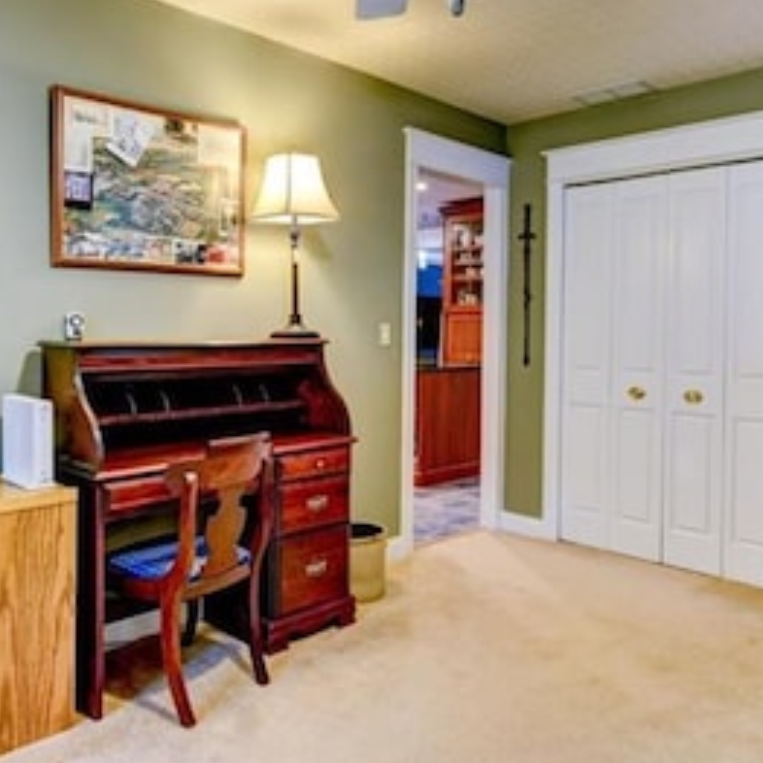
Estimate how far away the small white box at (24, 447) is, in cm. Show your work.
Edges: (27, 395), (27, 489)
Real size ≈ 28.9 cm
Size in the image = 489 - 395 = 94 px
Focal length ≈ 810 px
Depth = focal length * real size / size in the image = 810 * 28.9 / 94 = 249.0 cm
